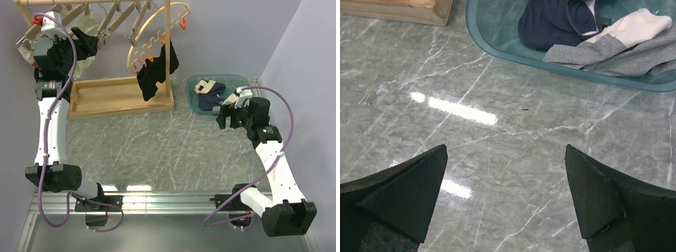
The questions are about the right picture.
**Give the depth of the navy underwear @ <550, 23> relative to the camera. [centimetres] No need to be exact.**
About 36 cm from the camera.

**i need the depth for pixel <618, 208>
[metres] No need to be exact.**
Roughly 0.07 m.

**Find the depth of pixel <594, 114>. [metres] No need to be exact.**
Close to 0.36 m.

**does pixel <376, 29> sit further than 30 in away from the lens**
No

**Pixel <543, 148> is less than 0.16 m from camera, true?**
No

